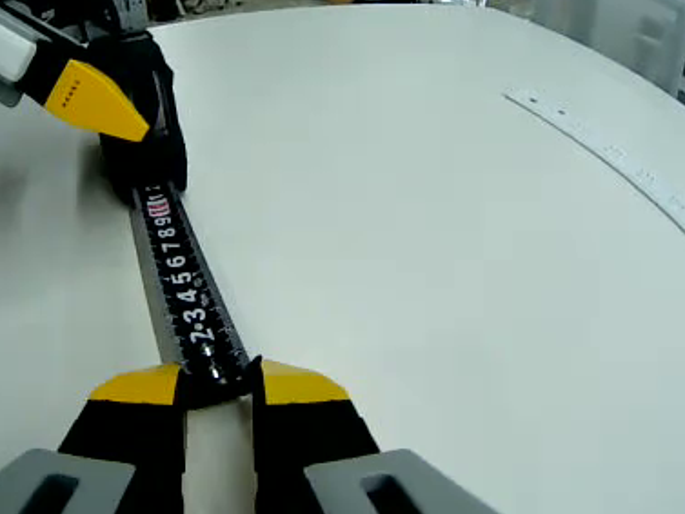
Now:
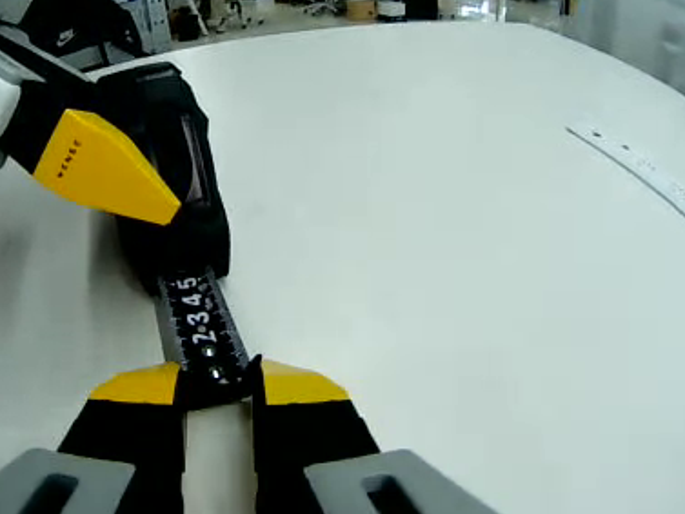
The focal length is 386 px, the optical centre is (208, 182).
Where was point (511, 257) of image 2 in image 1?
[427, 184]
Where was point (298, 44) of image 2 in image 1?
[264, 21]
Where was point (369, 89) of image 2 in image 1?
[322, 59]
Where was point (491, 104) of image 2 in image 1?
[434, 73]
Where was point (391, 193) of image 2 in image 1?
[326, 136]
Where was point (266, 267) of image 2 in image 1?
[217, 186]
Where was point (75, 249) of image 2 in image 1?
[65, 180]
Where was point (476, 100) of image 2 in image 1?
[420, 69]
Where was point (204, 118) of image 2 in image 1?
[170, 73]
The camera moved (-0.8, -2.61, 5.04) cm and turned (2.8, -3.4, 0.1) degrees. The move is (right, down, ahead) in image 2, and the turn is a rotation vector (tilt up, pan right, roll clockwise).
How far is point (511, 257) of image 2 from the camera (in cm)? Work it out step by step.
In image 1: (427, 184)
Lens distortion: too large to triangulate
Estimated depth ≈ 14.6 cm
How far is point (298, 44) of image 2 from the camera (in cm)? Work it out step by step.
In image 1: (264, 21)
Lens distortion: too large to triangulate
Estimated depth ≈ 52.3 cm
